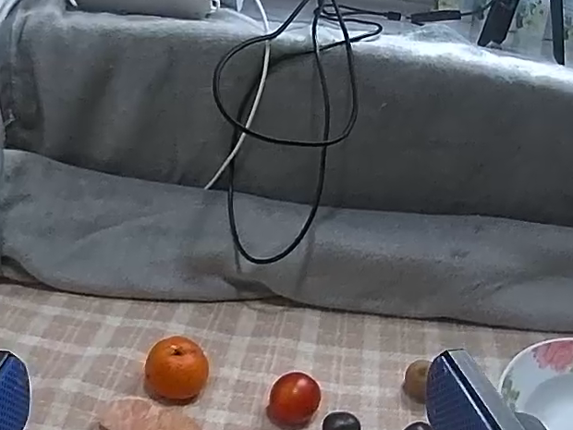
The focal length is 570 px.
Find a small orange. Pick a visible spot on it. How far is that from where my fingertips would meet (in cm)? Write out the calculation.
Where the fingertips would meet: pixel (227, 349), depth ≈ 13.1 cm
Small orange: pixel (174, 365), depth ≈ 34.0 cm
Ahead = object depth − fingertip depth = 34.0 − 13.1 = 20.9 cm
Right of the fingertips ≈ -3.3 cm
Down from the fingertips ≈ 6.7 cm
Distance = √(ahead² + right² + down²) = √(20.9² + (-3.3)² + 6.7²) = 22.2 cm
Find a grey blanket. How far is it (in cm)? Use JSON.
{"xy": [51, 224], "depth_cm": 44.0}
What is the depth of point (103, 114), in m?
0.457
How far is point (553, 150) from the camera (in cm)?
41.9
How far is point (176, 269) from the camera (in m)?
0.438
